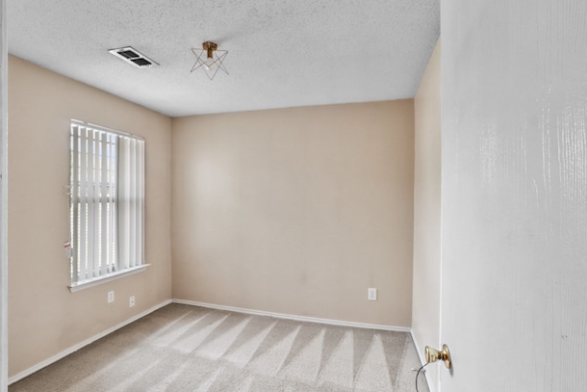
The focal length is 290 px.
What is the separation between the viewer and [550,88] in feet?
1.20

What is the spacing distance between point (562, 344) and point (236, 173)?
333cm

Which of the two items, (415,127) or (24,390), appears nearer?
(24,390)

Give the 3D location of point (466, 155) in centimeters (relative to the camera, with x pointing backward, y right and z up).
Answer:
(-68, 40, 9)

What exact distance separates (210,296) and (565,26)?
3.77 meters

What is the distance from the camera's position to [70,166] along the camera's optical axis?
2.49 m

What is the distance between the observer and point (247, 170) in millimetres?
3453

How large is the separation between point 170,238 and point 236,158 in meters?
1.35

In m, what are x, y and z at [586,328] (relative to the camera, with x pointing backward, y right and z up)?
(-0.31, 0.30, -0.14)

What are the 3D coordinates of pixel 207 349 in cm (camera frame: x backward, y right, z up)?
(-257, -76, -135)

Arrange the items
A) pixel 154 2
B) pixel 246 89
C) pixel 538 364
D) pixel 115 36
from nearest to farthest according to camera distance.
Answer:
1. pixel 538 364
2. pixel 154 2
3. pixel 115 36
4. pixel 246 89

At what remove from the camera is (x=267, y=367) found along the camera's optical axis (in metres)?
2.31

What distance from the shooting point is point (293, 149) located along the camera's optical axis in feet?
10.9

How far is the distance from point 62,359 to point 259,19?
298cm

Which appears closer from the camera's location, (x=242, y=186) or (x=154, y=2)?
(x=154, y=2)

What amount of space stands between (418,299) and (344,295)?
779mm

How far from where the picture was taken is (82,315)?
8.52 ft

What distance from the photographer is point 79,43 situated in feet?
6.32

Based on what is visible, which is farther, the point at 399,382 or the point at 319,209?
the point at 319,209

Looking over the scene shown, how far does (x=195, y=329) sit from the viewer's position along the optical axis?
2.94 metres

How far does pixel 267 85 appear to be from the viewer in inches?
105

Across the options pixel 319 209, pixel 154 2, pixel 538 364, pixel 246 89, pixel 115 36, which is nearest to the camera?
pixel 538 364

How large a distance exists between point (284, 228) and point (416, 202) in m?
1.41
